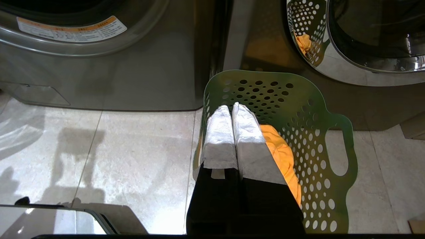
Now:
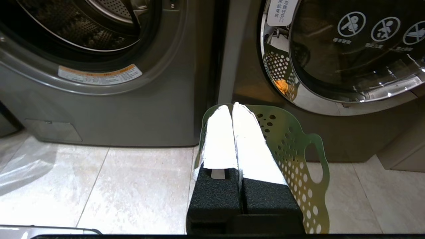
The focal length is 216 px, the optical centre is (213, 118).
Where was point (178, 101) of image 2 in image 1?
[175, 63]
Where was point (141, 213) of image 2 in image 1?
[141, 184]
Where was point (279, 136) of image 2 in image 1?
[295, 108]
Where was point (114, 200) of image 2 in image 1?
[111, 170]
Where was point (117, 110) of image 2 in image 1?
[103, 73]
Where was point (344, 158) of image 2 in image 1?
[362, 126]
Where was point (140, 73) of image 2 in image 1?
[124, 28]
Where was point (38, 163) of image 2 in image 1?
[25, 128]
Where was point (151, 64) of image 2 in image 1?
[137, 16]
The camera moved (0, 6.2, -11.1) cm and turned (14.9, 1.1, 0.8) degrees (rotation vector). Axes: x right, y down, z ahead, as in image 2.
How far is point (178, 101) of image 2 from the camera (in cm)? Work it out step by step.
Match in image 1: (175, 63)
Lens distortion: small
With the camera's turn undone = (175, 63) rotated by (-14.9, -1.1, -0.8) degrees = (172, 121)
Disparity in y = 121 − 101 = 20 px
Pixels from centre = 121 − 118 = 3 px
Depth = (focal length × move down − pixels from centre × move ahead) / disparity = (216 × 6.2 − 3 × (-11.1)) / 20 = (1339.2 − (-33.3)) / 20 = 1372.5 / 20 = 68.6 cm
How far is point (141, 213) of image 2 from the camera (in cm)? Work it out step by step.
Match in image 1: (141, 184)
Lens distortion: small
With the camera's turn undone = (141, 184) rotated by (-14.9, -1.1, -0.8) degrees = (128, 254)
Disparity in y = 254 − 213 = 41 px
Pixels from centre = 254 − 118 = 136 px
Depth = (focal length × move down − pixels from centre × move ahead) / disparity = (216 × 6.2 − 136 × (-11.1)) / 41 = (1339.2 − (-1509.6)) / 41 = 2848.8 / 41 = 69.5 cm
